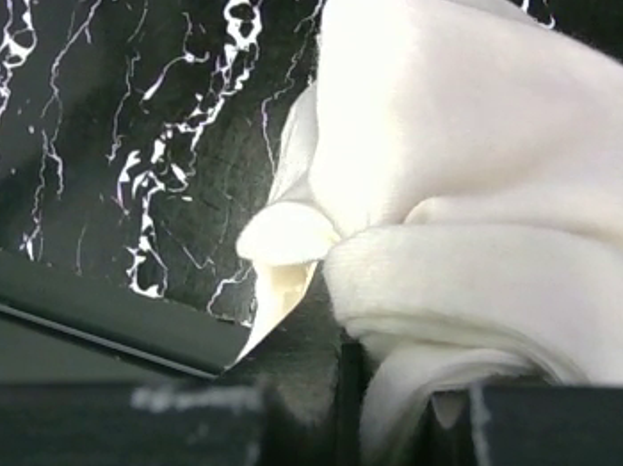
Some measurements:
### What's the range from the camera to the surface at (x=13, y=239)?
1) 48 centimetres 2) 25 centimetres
1)

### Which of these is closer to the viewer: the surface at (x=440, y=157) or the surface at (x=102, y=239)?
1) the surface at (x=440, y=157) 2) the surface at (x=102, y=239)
1)

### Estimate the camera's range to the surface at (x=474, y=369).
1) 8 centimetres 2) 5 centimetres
1)

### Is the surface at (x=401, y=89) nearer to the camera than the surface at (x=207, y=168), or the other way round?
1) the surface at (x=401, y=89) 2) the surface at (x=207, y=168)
1)

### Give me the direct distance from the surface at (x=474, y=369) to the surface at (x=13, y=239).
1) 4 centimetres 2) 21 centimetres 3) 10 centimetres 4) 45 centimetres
4)

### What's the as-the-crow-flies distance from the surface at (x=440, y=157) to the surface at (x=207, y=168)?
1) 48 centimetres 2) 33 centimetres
2)

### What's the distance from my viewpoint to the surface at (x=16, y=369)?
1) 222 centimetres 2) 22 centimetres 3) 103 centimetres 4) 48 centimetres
4)

